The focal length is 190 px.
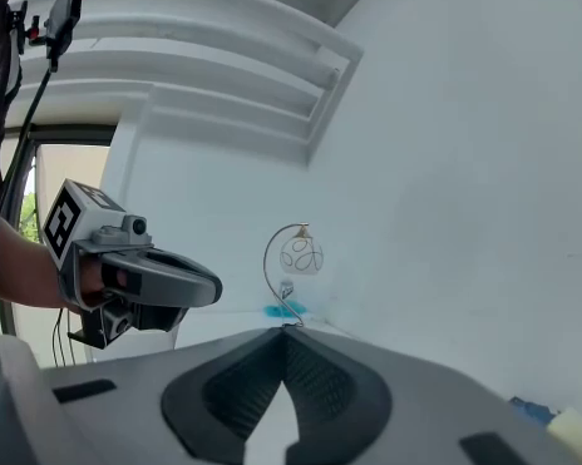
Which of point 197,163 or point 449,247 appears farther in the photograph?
point 197,163

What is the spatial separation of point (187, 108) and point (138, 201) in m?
0.553

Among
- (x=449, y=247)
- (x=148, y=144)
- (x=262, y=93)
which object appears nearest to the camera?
(x=449, y=247)

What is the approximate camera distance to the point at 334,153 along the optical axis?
865 mm

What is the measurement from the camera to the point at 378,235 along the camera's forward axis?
0.606 metres

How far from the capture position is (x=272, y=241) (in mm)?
956

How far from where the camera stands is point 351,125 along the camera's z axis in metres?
0.758

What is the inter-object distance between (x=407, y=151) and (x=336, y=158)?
371 mm

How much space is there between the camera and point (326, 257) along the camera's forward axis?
84.8cm

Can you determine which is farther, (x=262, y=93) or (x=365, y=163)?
(x=262, y=93)

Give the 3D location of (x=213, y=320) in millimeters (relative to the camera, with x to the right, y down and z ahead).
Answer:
(-327, 376, 723)

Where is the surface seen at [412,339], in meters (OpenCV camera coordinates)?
(0.339, 0.292, 0.434)

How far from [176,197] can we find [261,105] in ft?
2.405

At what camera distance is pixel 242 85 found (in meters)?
0.918

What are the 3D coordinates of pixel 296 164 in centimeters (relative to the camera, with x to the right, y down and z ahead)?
(3.5, -39.5, 106.9)

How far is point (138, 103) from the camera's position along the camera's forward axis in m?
0.684

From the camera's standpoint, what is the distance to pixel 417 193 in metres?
0.486

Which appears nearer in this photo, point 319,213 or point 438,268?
point 438,268

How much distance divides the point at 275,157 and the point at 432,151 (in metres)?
0.774

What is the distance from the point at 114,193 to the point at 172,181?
269mm

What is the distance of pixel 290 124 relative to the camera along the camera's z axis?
108.1cm

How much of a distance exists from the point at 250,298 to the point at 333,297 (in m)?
0.397

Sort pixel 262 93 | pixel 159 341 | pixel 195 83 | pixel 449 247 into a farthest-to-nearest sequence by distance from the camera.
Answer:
pixel 262 93, pixel 195 83, pixel 159 341, pixel 449 247
